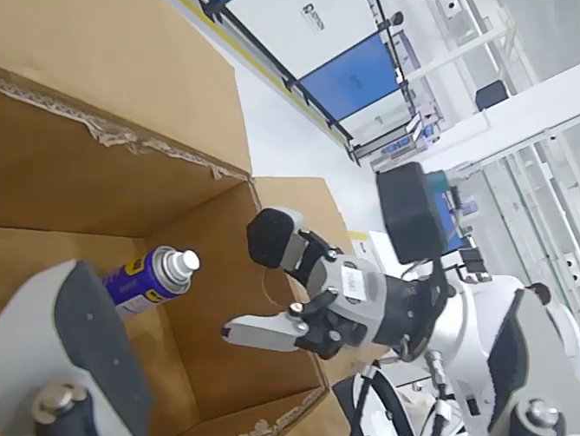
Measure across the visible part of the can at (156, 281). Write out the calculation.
Real size ≈ 4.2 cm
Endpoints: (144, 256), (166, 301)
Size in pixels = √((166 − 144)² + (301 − 256)²) = 50 px
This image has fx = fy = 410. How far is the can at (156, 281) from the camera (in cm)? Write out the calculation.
Depth = focal length × real size ÷ size in pixels = 410 × 4.2 ÷ 50 = 34.4 cm
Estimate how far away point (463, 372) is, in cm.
32.2
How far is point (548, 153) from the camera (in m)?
5.890
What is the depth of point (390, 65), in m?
4.170
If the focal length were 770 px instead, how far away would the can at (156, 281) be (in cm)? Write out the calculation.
Depth = focal length × real size ÷ size in pixels = 770 × 4.2 ÷ 50 = 64.7 cm
